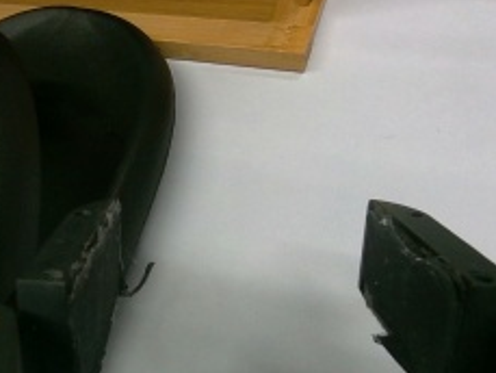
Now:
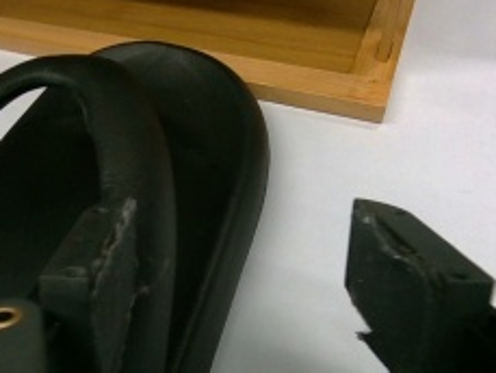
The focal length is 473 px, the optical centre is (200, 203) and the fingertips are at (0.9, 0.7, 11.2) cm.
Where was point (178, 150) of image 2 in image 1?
[76, 119]
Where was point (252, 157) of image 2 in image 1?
[152, 121]
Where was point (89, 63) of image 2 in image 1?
out of view
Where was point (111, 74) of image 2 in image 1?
out of view
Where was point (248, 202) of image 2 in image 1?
[144, 170]
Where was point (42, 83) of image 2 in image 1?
out of view
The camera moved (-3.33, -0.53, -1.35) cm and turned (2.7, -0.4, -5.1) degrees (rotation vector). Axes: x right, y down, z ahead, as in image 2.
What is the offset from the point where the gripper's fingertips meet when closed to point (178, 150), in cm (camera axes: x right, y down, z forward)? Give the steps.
In image 1: (76, 119)
Lens distortion: small
With the camera's turn undone = (76, 119) rotated by (-2.7, 0.4, 5.1) degrees = (87, 132)
Parallax in x = 87 - 178 = -91 px
Pixels from centre = 87 - 200 = -113 px
Depth = (focal length * move right - pixels from centre * move ahead) / parallax = (473 * (-3.33) - (-113) * (-1.35)) / (-91) = (-1575.09 - 152.55) / (-91) = -1727.64 / (-91) = 19.0 cm
Right of the camera = (x - centre x) * depth / focal length = (178 - 200) * 19.0 / 473 = -0.9 cm
Down from the camera = (y - centre y) * depth / focal length = (150 - 203) * 19.0 / 473 = -2.1 cm
Offset = (right, down, depth) - fingertips = (-0.9, -2.1, 19.0) - (0.9, 0.7, 11.2) = (-1.8, -2.8, 7.8) cm
If I closed now, would that point be between the fingertips? no
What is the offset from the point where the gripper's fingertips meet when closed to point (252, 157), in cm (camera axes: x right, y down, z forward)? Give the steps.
In image 1: (152, 121)
Lens distortion: small
With the camera's turn undone = (152, 121) rotated by (-2.7, 0.4, 5.1) degrees = (162, 140)
Parallax in x = 162 - 252 = -90 px
Pixels from centre = 162 - 200 = -38 px
Depth = (focal length * move right - pixels from centre * move ahead) / parallax = (473 * (-3.33) - (-38) * (-1.35)) / (-90) = (-1575.09 - 51.3) / (-90) = -1626.39 / (-90) = 18.1 cm
Right of the camera = (x - centre x) * depth / focal length = (252 - 200) * 18.1 / 473 = 2.0 cm
Down from the camera = (y - centre y) * depth / focal length = (157 - 203) * 18.1 / 473 = -1.8 cm
Offset = (right, down, depth) - fingertips = (2.0, -1.8, 18.1) - (0.9, 0.7, 11.2) = (1.1, -2.5, 6.9) cm
If I closed now, would that point be between the fingertips? no
